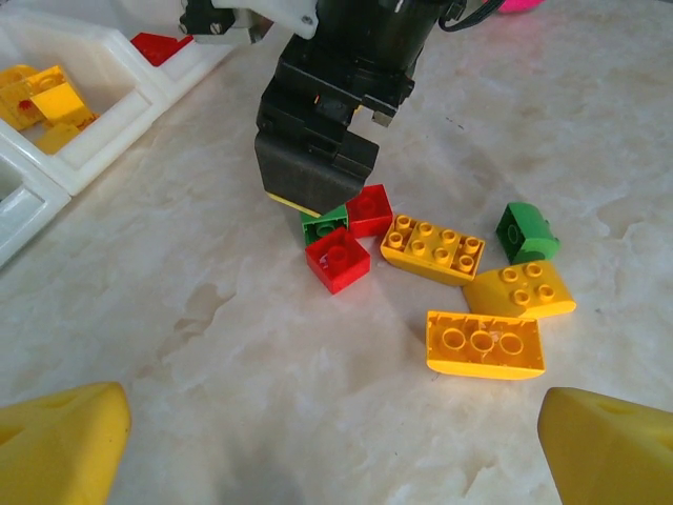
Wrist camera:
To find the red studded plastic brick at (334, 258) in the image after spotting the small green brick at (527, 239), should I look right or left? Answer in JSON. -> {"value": "left"}
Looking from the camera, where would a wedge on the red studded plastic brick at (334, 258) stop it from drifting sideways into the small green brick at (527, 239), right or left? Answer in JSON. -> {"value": "right"}
